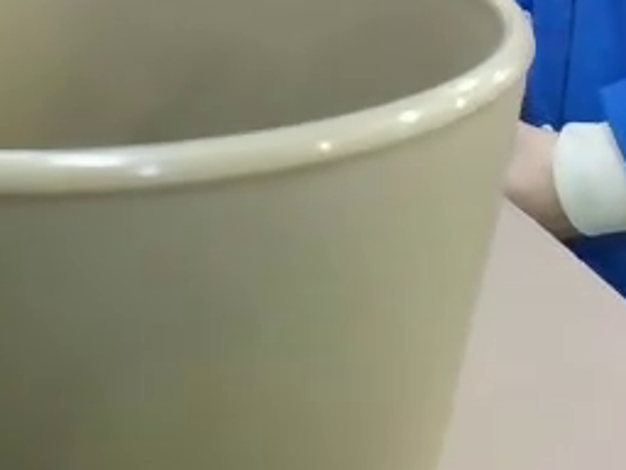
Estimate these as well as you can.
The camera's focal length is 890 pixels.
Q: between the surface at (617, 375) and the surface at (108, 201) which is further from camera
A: the surface at (617, 375)
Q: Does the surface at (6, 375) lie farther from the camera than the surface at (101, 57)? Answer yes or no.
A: no
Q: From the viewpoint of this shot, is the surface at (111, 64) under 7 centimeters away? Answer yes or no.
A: no
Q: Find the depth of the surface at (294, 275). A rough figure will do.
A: 6 centimeters
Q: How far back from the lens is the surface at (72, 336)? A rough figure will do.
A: 6 centimeters
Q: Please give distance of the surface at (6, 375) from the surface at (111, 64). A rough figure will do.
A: 7 centimeters
